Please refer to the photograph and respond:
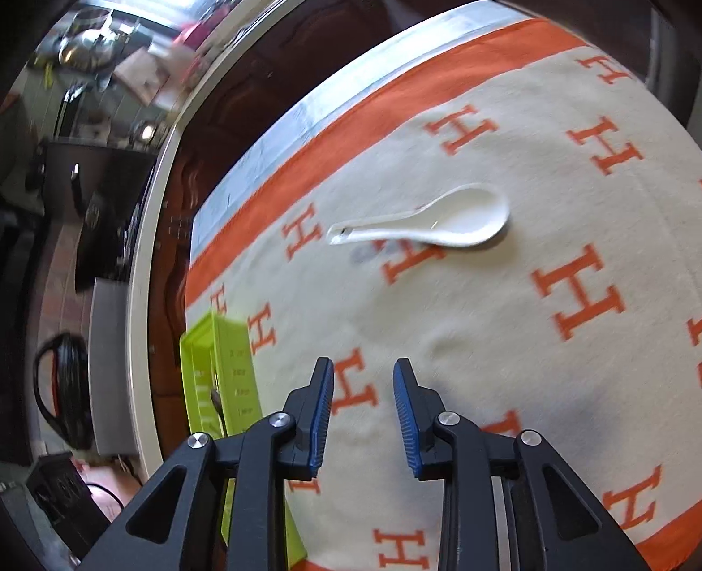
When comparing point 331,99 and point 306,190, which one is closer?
point 306,190

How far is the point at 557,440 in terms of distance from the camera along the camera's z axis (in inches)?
4.14

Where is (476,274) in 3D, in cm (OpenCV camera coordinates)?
(7.8, -0.7, 15.9)

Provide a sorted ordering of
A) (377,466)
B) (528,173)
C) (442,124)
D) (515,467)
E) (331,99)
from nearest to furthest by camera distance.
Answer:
(515,467) → (528,173) → (377,466) → (442,124) → (331,99)

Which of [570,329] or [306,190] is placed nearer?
[570,329]

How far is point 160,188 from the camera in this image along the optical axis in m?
0.56

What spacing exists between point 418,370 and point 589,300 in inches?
4.67

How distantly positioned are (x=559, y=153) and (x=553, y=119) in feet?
0.11

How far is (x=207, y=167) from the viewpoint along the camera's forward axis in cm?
75.5

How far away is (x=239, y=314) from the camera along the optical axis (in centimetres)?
30.8

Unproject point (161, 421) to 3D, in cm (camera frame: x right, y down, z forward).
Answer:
(-36.1, 24.6, 37.7)

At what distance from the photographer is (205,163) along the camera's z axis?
0.76m

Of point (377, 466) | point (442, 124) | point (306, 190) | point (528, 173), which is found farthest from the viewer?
point (306, 190)

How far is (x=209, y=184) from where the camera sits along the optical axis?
29.06 inches

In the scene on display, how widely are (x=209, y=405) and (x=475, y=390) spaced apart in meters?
0.32

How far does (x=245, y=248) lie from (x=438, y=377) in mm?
271

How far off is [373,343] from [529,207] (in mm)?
144

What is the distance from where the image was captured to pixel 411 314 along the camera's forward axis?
7.13 inches

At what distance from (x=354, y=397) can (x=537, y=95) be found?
0.28m

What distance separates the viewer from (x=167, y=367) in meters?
0.44

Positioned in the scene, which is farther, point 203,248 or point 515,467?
point 203,248

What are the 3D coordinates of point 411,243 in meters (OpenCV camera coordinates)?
(0.043, -0.030, 0.192)

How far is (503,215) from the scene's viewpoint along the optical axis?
15.3 centimetres
